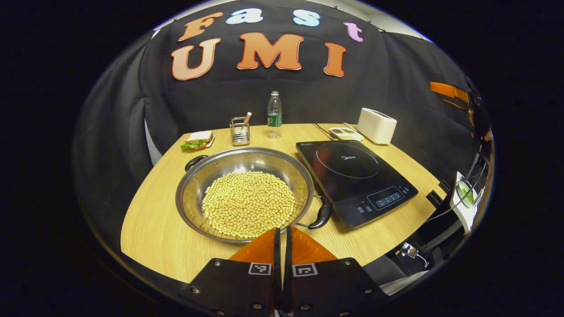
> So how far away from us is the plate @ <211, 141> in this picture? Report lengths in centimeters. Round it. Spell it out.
fifty-four centimetres
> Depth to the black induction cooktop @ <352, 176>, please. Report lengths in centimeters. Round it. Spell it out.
thirty-two centimetres
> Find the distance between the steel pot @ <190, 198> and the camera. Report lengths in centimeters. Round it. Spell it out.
twenty-four centimetres
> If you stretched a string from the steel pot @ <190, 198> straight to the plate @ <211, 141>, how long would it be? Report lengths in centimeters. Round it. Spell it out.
thirty-seven centimetres
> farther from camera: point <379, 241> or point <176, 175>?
point <176, 175>
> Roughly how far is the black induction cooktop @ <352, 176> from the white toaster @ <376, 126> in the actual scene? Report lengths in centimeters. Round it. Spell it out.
forty-three centimetres
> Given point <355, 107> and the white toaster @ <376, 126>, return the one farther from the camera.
point <355, 107>
